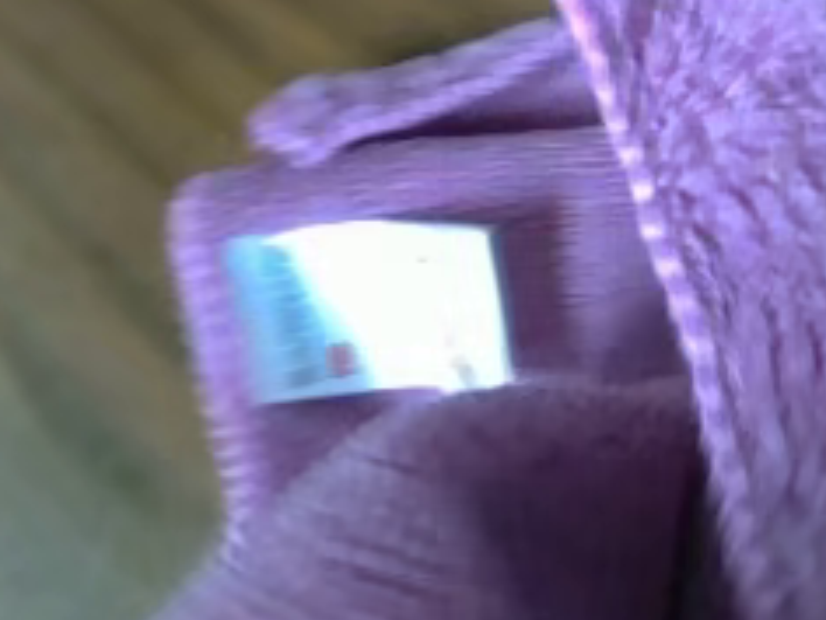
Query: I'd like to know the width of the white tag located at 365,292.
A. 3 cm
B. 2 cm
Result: B
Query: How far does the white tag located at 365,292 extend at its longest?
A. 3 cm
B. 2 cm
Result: A
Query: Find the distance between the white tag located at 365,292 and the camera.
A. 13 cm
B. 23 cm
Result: A
